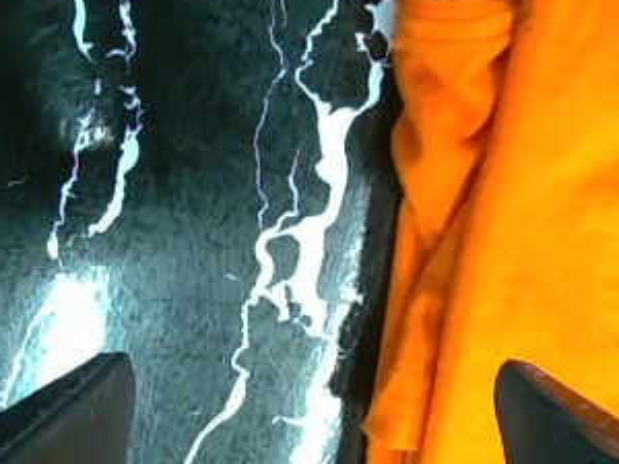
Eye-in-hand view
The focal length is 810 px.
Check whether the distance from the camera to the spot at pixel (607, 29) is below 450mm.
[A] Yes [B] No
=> A
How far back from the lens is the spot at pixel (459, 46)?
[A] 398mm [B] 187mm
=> B
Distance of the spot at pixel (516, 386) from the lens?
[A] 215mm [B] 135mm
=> B
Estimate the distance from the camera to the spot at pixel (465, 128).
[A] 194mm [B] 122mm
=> A
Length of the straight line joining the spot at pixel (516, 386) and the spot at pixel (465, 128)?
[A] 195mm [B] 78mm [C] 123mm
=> B
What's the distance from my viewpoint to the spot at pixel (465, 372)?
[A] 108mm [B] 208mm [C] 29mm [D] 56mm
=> B
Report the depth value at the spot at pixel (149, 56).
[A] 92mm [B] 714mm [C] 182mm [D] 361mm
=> C
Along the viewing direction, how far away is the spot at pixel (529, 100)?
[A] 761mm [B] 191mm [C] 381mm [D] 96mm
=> B
